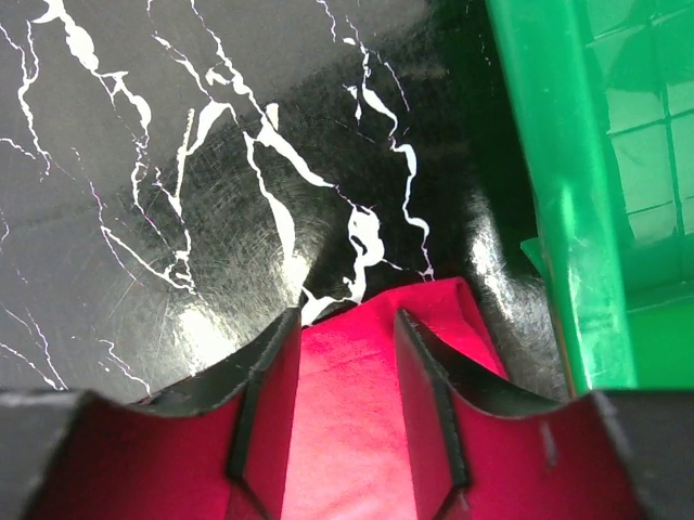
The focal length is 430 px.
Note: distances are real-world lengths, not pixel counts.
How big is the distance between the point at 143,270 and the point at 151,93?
6.4 centimetres

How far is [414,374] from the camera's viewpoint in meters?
0.104

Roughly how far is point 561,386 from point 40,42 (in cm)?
21.3

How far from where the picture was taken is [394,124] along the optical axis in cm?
13.1

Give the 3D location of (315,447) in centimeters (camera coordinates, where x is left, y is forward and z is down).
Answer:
(1.5, 17.9, 7.7)

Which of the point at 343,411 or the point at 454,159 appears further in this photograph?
the point at 343,411

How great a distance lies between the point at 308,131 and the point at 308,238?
0.117ft

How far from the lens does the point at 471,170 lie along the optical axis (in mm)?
133

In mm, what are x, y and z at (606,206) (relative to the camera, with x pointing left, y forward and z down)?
(-44, 72, -10)

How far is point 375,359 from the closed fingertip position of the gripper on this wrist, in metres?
0.022

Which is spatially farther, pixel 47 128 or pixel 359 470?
pixel 359 470

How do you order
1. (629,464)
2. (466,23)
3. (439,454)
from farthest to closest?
(466,23) → (439,454) → (629,464)

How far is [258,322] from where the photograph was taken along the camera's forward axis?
0.530 ft

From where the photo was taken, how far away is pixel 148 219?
154 mm

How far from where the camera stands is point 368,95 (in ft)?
0.424

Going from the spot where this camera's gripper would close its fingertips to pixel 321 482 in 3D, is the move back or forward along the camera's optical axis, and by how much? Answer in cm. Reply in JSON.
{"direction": "forward", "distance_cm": 3.6}

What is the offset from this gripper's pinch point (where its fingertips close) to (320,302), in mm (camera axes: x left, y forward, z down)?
(10, 6, -5)

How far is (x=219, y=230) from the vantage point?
15.1 centimetres

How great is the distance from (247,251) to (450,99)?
8.5cm

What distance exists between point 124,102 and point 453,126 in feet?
0.355

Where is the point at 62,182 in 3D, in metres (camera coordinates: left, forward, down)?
(0.105, 0.153, -0.030)

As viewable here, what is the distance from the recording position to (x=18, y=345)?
182mm

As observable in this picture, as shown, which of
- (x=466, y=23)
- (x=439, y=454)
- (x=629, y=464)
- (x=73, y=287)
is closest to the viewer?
(x=629, y=464)

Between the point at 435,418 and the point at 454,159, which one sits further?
the point at 454,159

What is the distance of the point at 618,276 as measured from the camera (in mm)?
75

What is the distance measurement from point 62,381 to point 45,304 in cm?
3.8

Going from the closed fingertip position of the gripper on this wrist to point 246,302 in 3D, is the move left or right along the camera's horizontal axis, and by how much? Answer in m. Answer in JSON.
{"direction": "left", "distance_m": 0.038}
